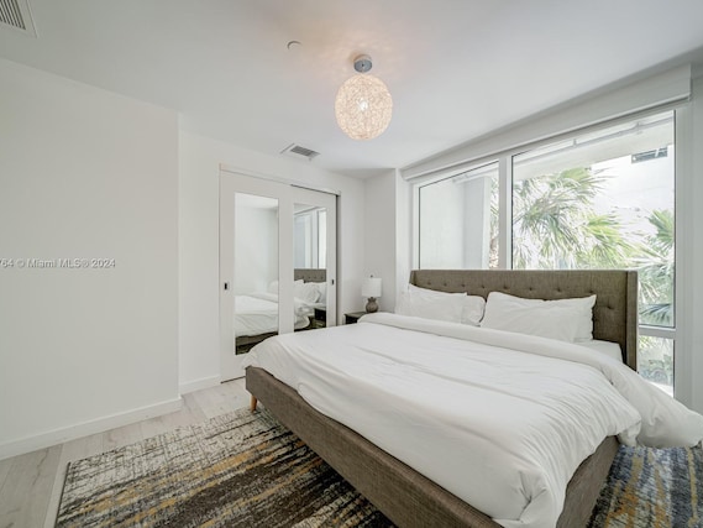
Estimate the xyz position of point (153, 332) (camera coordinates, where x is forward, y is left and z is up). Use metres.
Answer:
(2.34, 1.61, -0.55)

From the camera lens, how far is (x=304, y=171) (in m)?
3.68

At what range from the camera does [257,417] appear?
224 centimetres

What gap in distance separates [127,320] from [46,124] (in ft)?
4.78

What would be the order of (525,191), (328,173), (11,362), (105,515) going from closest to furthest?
(105,515) → (11,362) → (525,191) → (328,173)

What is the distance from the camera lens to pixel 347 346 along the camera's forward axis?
2.00 meters

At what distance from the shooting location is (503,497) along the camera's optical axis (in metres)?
0.84

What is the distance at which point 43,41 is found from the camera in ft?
5.57

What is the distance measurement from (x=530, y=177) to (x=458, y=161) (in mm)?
744

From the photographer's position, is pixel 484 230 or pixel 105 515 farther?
pixel 484 230

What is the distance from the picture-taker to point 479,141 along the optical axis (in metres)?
3.04

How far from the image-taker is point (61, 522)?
1.31 m

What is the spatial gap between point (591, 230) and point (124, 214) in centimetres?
387

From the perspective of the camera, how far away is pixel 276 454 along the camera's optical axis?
177 cm

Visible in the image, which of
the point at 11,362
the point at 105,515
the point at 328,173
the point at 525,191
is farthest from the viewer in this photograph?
the point at 328,173

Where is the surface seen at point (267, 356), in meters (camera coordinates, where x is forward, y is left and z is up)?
(2.08, 0.61, -0.67)

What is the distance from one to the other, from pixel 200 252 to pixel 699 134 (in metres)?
4.11

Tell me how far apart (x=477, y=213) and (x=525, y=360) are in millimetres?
2075

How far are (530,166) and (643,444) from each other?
2378 millimetres

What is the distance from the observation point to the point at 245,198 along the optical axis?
127 inches

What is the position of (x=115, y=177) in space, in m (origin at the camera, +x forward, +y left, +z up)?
(2.19, 1.79, 0.65)

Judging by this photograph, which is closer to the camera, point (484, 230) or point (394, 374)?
point (394, 374)

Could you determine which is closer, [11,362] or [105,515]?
[105,515]
